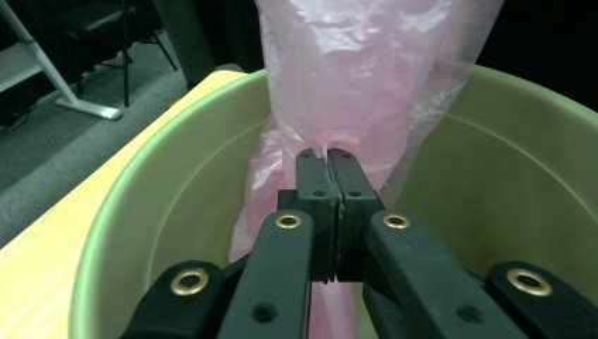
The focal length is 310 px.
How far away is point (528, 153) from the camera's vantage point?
0.157 meters

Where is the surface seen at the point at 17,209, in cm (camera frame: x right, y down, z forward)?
(-117.6, 16.6, 127.0)

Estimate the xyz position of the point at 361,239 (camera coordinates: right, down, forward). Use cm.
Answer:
(1.7, 1.9, 8.5)

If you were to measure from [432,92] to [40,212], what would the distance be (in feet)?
5.226

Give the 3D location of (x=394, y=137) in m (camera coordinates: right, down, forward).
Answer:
(0.042, -0.014, 0.135)

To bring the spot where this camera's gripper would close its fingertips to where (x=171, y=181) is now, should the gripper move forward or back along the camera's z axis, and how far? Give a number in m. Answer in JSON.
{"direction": "forward", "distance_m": 0.041}

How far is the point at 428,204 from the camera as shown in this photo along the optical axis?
21.9 cm

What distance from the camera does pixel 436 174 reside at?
20.5 cm

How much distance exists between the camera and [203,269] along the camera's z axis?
0.203 feet

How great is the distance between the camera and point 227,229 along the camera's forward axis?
0.196 m

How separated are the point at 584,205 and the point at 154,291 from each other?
173mm

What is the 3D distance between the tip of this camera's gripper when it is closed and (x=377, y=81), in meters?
0.050

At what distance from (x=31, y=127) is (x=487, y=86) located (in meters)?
2.179

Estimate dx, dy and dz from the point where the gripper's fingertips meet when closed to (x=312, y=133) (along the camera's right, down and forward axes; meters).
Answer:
(-0.004, -0.023, 0.018)

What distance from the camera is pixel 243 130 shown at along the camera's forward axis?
0.191 meters

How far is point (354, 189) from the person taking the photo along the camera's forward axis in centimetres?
8.8

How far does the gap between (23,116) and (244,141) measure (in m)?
2.211

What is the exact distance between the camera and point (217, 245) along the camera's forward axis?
7.46 inches

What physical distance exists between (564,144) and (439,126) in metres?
0.064

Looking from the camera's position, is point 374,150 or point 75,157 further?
point 75,157

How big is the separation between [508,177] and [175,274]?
0.179 m

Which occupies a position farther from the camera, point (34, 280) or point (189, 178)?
point (34, 280)

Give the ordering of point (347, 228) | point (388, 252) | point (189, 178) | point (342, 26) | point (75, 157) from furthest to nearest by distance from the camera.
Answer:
point (75, 157) → point (189, 178) → point (342, 26) → point (347, 228) → point (388, 252)

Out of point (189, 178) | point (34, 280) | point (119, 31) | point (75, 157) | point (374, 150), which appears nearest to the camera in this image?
point (374, 150)

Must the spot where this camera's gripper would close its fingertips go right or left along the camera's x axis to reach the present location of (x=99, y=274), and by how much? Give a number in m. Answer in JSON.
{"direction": "left", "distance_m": 0.077}

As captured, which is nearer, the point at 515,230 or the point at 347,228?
the point at 347,228

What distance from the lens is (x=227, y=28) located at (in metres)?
1.332
